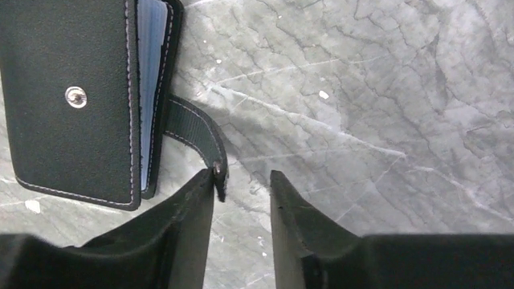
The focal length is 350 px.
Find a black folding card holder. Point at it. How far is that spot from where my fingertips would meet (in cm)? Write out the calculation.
Where the fingertips would meet: at (240, 178), depth: about 14.9 cm
Black folding card holder: at (87, 29), depth: about 12.9 cm
Forward = object depth - fingertip depth = 12.9 - 14.9 = -2.0 cm
Right of the fingertips: about -5.6 cm
Down from the fingertips: about -5.8 cm
Total distance = sqrt(forward^2 + right^2 + down^2) = sqrt((-2.0)^2 + (-5.6)^2 + (-5.8)^2) = 8.3 cm
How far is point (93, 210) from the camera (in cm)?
20.1
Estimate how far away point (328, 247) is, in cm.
7.0
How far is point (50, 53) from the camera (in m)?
0.14
